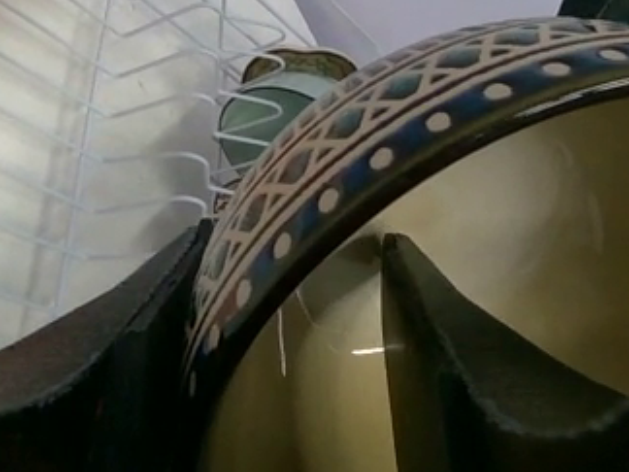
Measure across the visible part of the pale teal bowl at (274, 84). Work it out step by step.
Actual size ~ 7.3 cm
Opposite edges: (223, 148), (301, 72)
Apparent size = sqrt((301 - 223)**2 + (148 - 72)**2) = 109 px
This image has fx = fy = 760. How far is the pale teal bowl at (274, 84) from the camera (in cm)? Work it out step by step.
Distance from the camera = focal length * actual size / apparent size = 760 * 7.3 / 109 = 50.9 cm
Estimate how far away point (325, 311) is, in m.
0.150
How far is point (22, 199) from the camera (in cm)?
40.3
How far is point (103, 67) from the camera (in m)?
0.476
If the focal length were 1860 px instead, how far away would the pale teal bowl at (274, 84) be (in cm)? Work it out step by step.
Distance from the camera = focal length * actual size / apparent size = 1860 * 7.3 / 109 = 124.6 cm
